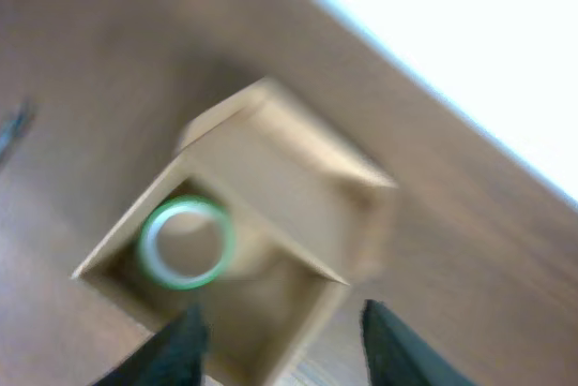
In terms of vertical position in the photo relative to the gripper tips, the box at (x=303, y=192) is further up.
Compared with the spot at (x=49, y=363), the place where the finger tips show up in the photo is higher.
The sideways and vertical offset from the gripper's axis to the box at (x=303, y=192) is 15 millimetres right and 78 millimetres down.
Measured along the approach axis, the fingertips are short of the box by 253 millimetres.
